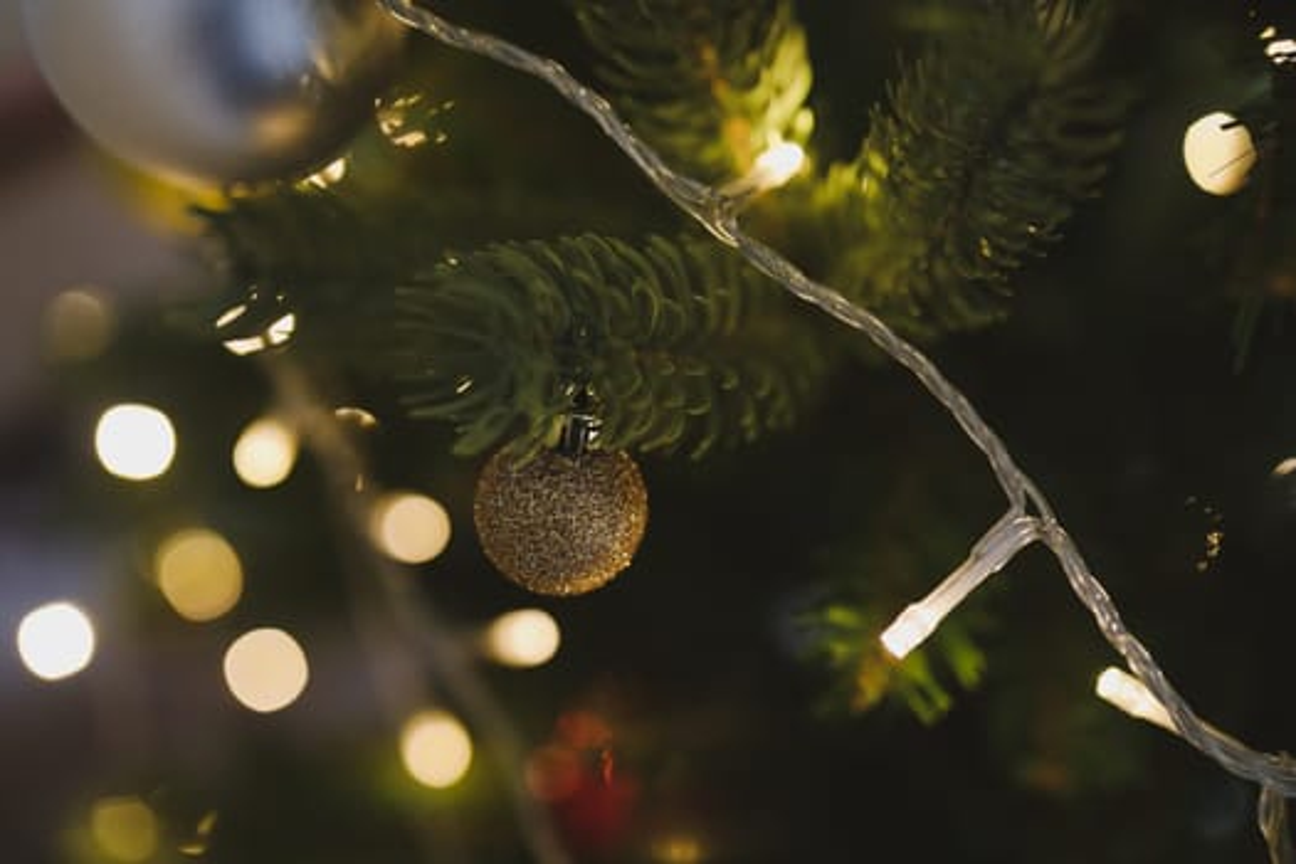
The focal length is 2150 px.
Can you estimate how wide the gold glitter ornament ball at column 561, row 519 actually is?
Approximately 2.8cm.
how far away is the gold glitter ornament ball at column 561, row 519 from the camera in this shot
Approximately 35.4cm.
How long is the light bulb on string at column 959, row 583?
Approximately 3.0cm.
